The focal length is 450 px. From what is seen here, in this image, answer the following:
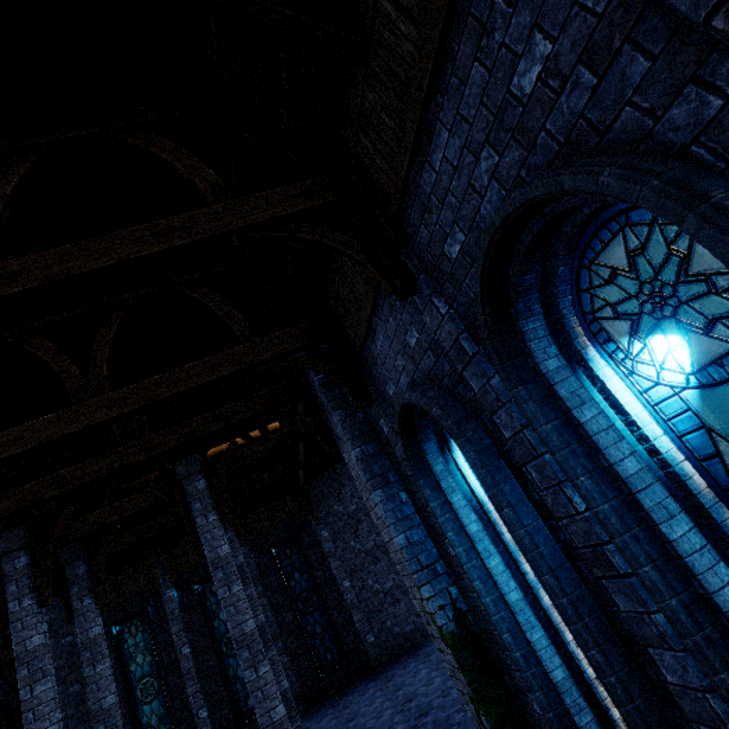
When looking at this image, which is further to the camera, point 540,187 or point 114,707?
point 114,707

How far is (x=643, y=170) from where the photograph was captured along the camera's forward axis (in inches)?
80.4

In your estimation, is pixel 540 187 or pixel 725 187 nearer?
pixel 725 187

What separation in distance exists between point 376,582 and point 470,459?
49.2ft

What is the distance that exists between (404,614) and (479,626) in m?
11.7

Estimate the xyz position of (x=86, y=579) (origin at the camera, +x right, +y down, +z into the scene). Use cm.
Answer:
(-768, 592, 1202)

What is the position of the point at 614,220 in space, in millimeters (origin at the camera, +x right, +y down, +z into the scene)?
(1565, -912, 2886)

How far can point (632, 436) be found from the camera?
3.29m

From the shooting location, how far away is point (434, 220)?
154 inches

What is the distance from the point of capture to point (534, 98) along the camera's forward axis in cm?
258

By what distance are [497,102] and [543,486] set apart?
2934 millimetres

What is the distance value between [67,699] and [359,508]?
1164 cm

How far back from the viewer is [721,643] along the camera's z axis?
275 cm

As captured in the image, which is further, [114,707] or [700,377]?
[114,707]

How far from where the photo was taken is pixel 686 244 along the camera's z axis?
257 centimetres

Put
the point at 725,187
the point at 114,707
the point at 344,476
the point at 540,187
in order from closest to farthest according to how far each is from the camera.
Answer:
1. the point at 725,187
2. the point at 540,187
3. the point at 114,707
4. the point at 344,476

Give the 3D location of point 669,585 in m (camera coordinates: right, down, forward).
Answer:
(1.83, 1.33, 2.87)

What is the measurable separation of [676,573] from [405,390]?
11.4ft

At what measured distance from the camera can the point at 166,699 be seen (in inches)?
601

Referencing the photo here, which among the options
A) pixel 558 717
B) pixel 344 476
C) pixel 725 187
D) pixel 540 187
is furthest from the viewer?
pixel 344 476

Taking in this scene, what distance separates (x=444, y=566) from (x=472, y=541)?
1788 millimetres

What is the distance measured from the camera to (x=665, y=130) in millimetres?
2065

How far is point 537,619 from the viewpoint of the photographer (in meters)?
5.36
